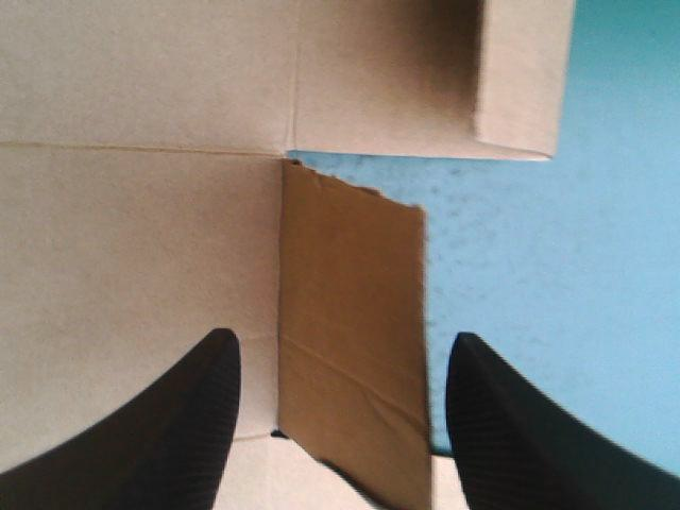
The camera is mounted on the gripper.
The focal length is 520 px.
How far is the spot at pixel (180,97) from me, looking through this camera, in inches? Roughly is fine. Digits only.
6
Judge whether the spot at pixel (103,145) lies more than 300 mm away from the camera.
no
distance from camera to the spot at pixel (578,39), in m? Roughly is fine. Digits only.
0.22
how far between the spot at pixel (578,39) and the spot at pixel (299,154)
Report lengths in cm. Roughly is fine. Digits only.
13
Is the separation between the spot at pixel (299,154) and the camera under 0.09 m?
no
